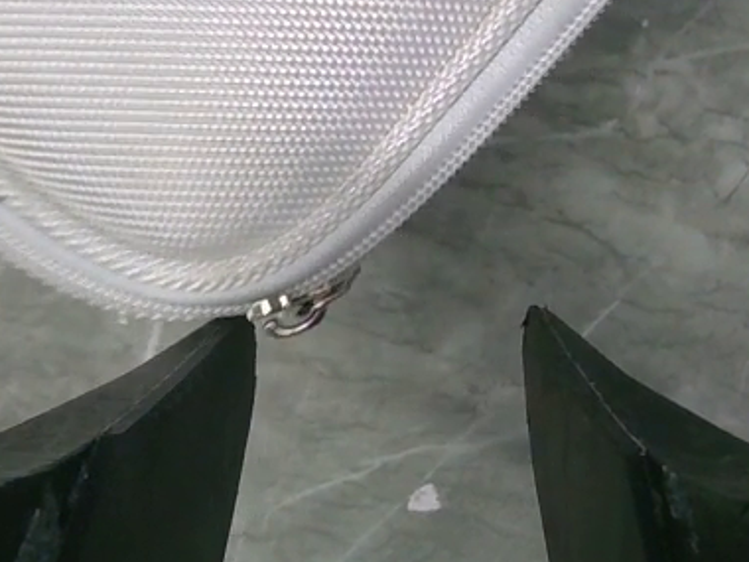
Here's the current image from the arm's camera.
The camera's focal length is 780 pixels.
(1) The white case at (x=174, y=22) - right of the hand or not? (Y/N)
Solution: N
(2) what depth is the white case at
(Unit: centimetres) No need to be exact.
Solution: 12 centimetres
